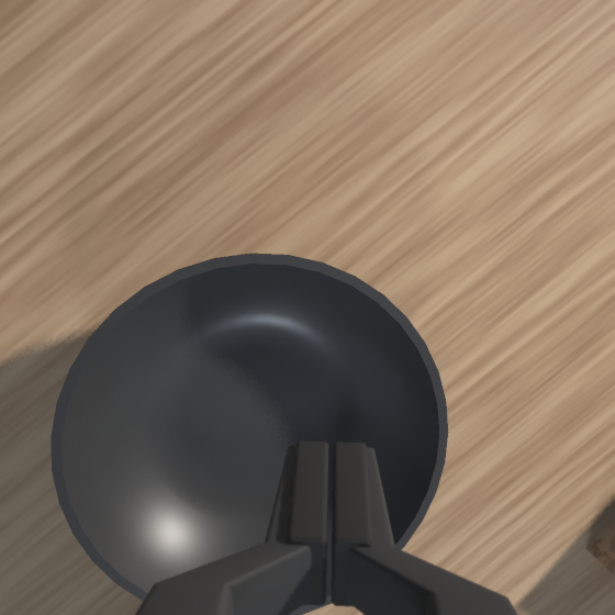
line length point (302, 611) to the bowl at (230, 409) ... 0.070 m.
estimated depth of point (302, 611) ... 0.183 m.
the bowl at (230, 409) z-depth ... 0.194 m.
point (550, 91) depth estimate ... 0.195 m.
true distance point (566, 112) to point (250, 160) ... 0.114 m.
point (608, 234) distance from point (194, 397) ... 0.164 m.
